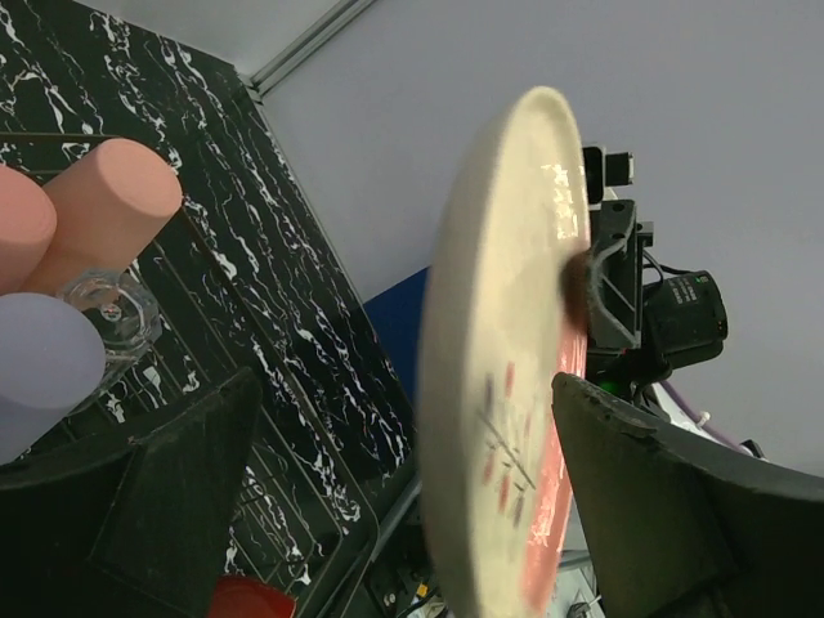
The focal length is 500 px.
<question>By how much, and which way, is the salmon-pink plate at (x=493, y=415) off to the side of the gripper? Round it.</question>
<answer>right 3cm</answer>
